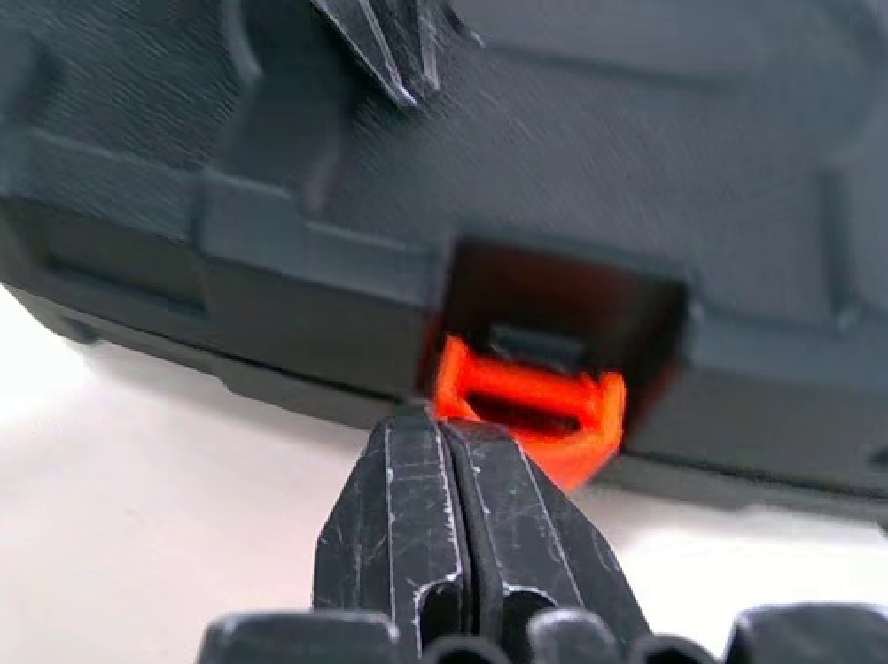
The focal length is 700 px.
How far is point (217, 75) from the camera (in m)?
0.115
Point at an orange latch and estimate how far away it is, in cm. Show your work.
Position in the image: (532, 399)
Edges: (434, 396), (621, 438)
Span in pixels = √((621 − 434)² + (438 − 396)²) = 192 px
True span ≈ 3.0 cm
Distance = focal length × true span / span in pixels = 700 × 3.0 / 192 = 10.9 cm
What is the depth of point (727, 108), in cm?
11.1
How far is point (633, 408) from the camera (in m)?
0.113
